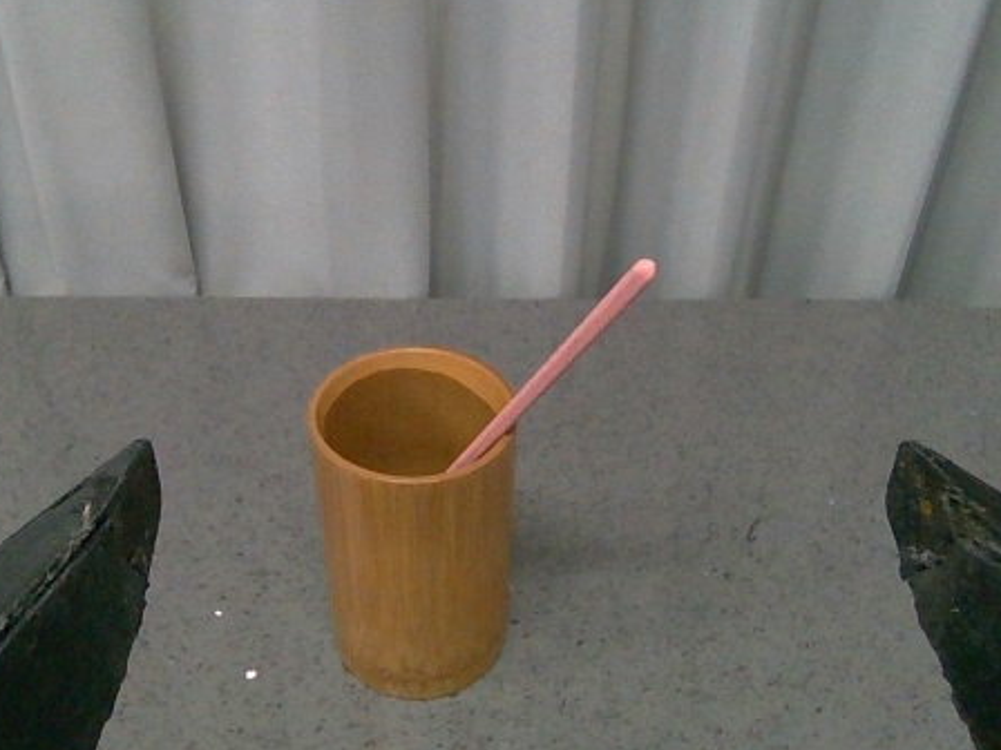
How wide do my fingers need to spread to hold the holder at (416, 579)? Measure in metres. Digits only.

0.073

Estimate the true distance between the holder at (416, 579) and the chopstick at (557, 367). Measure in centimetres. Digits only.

10.5

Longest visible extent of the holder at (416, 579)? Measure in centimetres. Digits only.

14.8

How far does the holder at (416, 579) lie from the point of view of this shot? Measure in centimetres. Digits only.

34.0

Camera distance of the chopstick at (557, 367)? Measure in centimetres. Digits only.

30.3

